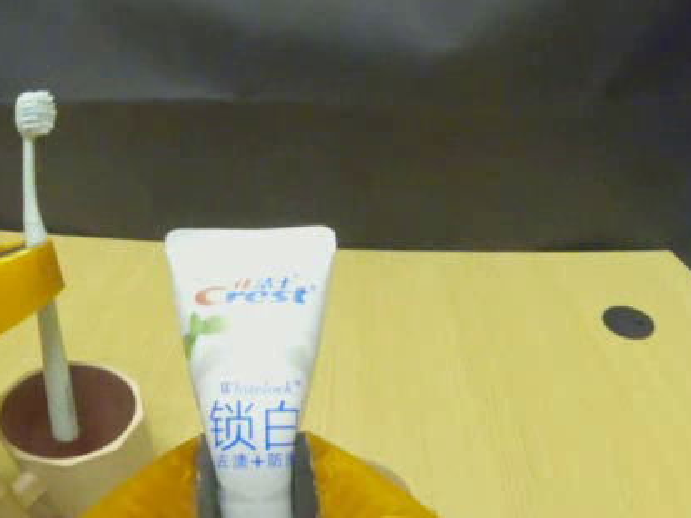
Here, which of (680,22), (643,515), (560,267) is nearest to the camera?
(643,515)

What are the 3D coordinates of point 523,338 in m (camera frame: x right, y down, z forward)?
(0.153, 0.079, 0.439)

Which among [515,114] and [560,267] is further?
[560,267]

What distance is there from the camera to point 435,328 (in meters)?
0.451

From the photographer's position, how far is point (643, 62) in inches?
16.87

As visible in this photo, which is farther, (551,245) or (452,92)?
(551,245)

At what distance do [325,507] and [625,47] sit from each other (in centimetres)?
50.4

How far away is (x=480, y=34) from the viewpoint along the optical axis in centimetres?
43.7

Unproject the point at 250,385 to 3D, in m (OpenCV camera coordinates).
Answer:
(-0.023, 0.036, 0.130)

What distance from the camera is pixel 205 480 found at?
4.35 inches

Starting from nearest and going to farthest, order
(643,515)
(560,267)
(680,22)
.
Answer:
(643,515) < (680,22) < (560,267)

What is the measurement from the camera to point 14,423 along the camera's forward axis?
207 millimetres

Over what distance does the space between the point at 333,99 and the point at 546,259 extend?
29.8 cm

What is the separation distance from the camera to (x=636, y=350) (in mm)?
417

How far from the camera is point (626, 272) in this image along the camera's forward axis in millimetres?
532

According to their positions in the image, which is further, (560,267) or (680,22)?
(560,267)

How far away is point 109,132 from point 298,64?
0.727ft

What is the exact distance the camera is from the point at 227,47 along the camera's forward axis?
0.472 metres

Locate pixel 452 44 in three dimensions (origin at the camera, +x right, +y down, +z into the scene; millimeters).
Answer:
(103, -216, 446)

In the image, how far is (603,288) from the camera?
19.90 inches

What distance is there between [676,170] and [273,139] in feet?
1.437

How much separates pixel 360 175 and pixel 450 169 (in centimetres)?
9.1

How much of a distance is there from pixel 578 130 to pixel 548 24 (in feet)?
0.404
